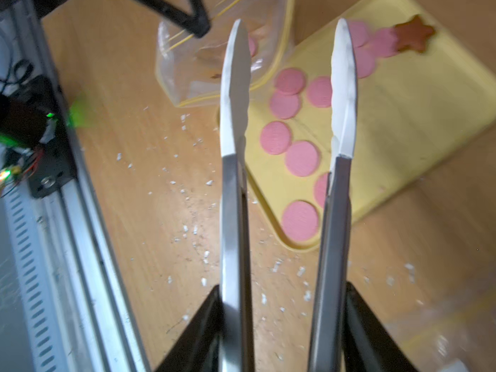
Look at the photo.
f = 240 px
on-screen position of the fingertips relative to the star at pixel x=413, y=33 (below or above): Below
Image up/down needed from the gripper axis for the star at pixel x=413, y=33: Up
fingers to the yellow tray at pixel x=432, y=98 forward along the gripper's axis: 0.232 meters
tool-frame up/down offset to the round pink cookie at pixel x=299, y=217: Down 0.095 meters
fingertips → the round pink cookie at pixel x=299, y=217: 0.189 meters
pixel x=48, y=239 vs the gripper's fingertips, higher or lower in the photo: Higher
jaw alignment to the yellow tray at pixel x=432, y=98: Right 0.188 meters / up 0.019 meters
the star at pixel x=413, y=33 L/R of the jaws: Right
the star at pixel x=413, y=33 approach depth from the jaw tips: 0.279 meters
